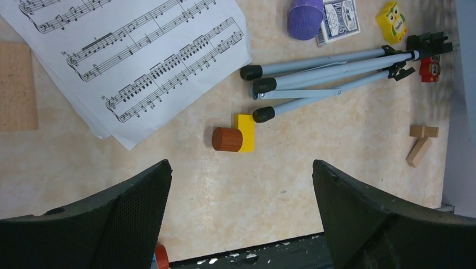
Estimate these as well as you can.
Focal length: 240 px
In image coordinates where x increases rightward, what sign, negative or positive, does the horizontal displacement from the sheet-music page to the purple microphone have?
Answer: Positive
Starting at the middle of the photo, does the path to the sheet-music page head towards or away from the left border?
Answer: Towards
If the gripper pulled the purple microphone sideways toward itself, which way would the purple microphone slide, left or right, from the camera's view?
Answer: Left
